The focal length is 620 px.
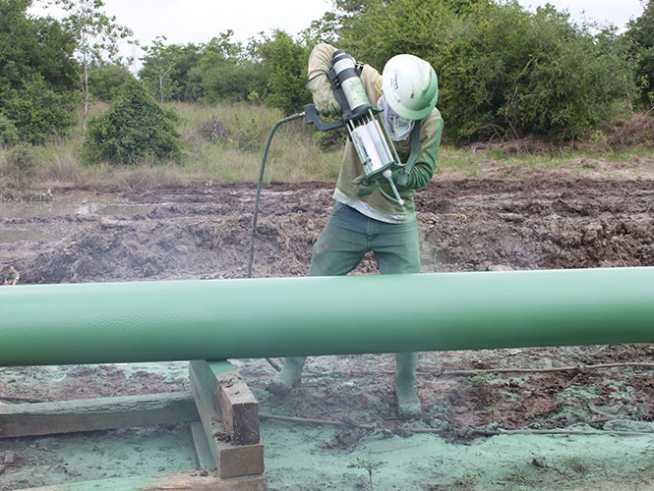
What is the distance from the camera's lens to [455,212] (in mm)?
7844

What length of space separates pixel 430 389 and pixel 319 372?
0.66 meters

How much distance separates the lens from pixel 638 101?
646 inches

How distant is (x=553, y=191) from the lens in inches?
372

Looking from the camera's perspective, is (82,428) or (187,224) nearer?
(82,428)

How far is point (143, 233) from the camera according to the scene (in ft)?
20.2

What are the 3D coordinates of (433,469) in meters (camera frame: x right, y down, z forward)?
(0.46, 0.96, 2.65)

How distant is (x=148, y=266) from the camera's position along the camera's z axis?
555 cm

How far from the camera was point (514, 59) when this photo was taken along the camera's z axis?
14.1 m

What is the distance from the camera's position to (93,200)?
9.68 m

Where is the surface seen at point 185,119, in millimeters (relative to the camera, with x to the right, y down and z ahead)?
(-3408, -3041, 14844)

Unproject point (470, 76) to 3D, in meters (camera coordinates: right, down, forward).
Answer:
(3.31, -3.91, 14.22)

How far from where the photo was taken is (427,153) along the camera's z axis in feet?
9.49

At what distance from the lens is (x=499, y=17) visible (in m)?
14.4

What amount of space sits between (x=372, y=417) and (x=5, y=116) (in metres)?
13.3

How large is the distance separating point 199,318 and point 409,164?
1175 mm

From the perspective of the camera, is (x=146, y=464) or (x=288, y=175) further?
(x=288, y=175)

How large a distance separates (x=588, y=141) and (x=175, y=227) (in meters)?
11.0

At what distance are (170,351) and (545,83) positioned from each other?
43.6 ft

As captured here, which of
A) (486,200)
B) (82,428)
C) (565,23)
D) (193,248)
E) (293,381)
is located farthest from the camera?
(565,23)

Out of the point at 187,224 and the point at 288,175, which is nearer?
the point at 187,224

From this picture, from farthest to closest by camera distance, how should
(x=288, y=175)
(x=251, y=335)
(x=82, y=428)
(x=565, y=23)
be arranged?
(x=565, y=23)
(x=288, y=175)
(x=82, y=428)
(x=251, y=335)

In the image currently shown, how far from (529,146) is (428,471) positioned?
1224 centimetres
